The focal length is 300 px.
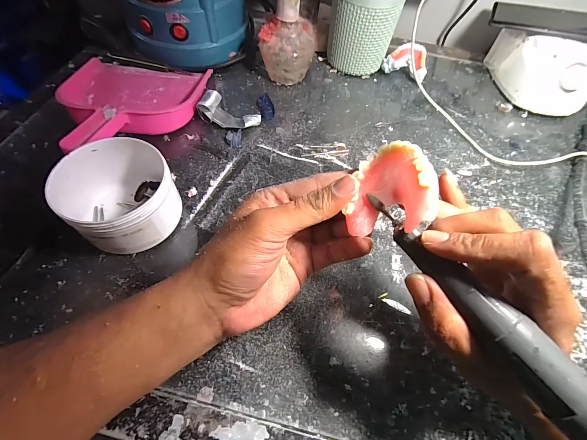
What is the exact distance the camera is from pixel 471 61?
0.494m

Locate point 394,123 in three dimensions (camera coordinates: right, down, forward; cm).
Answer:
(13.6, -12.9, 39.8)

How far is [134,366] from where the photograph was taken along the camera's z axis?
0.575ft

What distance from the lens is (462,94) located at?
1.445ft

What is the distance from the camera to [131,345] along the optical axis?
17.2 cm

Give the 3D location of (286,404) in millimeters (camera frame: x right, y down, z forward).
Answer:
(-6, 140, 225)

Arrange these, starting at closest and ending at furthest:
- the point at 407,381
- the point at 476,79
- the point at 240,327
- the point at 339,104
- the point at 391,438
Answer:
1. the point at 240,327
2. the point at 391,438
3. the point at 407,381
4. the point at 339,104
5. the point at 476,79

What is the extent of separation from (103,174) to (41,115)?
0.146 metres

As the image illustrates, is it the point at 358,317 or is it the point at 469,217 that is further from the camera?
the point at 358,317

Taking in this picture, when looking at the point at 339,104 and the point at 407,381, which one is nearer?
the point at 407,381

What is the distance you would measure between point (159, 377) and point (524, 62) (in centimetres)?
56.4

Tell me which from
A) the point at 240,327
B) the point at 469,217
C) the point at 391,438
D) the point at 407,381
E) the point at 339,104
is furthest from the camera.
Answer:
the point at 339,104

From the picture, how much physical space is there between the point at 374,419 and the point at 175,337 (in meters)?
0.159

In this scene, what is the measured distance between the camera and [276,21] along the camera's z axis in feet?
1.244

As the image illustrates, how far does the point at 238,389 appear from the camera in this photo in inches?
8.97

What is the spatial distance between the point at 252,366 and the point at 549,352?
0.619 feet

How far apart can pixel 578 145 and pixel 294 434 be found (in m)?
0.491

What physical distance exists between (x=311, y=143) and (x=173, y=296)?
25.4 cm

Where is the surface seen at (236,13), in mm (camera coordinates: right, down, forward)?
(-80, -291, 420)

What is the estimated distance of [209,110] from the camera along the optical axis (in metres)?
0.367

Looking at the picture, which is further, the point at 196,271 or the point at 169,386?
the point at 169,386

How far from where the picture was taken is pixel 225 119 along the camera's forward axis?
37.4cm

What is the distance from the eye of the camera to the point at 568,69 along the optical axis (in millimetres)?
388
